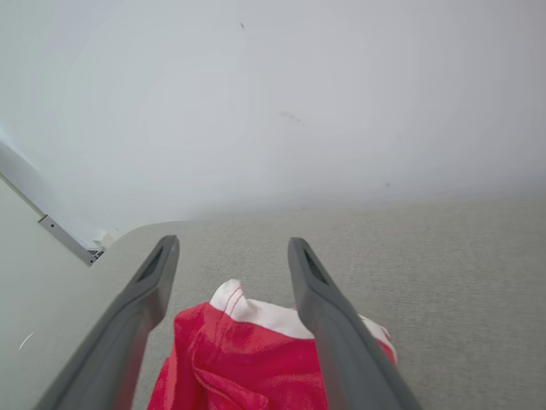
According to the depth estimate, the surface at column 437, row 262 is 26.2 centimeters from the camera.
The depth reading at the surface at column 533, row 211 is 26.0 centimeters.
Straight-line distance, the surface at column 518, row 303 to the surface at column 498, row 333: 2.8 centimeters.
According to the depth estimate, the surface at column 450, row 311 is 22.2 centimeters from the camera.
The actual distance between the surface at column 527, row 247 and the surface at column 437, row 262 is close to 6.3 centimeters.
